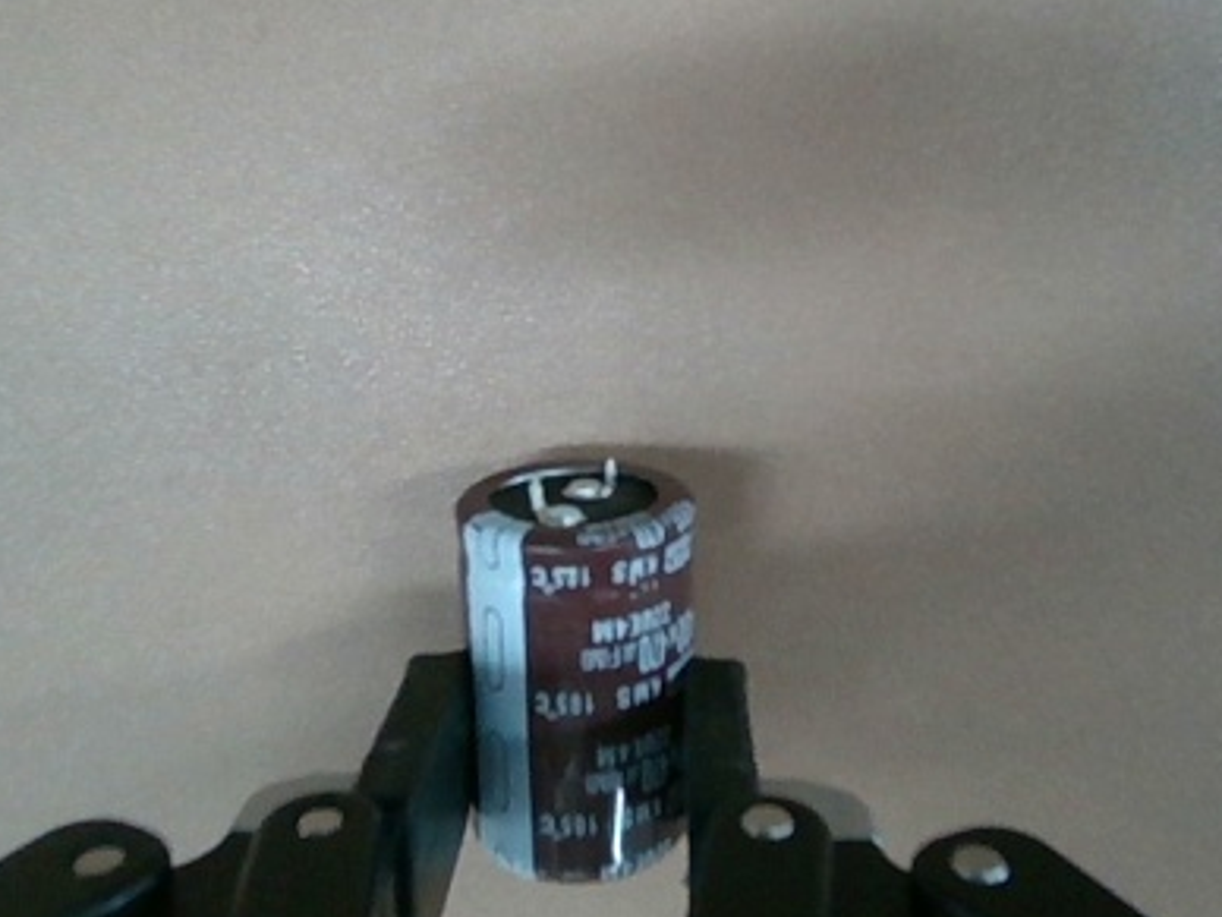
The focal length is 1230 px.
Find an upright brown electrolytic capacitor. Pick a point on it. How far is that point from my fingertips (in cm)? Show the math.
Where the fingertips would meet: pixel (572, 771), depth ~ 16.4 cm
Upright brown electrolytic capacitor: pixel (577, 657), depth ~ 14.5 cm
Ahead = object depth - fingertip depth = 14.5 - 16.4 = -1.9 cm
Right of the fingertips ~ 0.2 cm
Down from the fingertips ~ -2.1 cm
Total distance = sqrt(ahead**2 + right**2 + down**2) = sqrt((-1.9)**2 + 0.2**2 + (-2.1)**2) = 2.8 cm
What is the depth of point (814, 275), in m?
0.17
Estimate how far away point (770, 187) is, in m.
0.17
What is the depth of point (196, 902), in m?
0.11
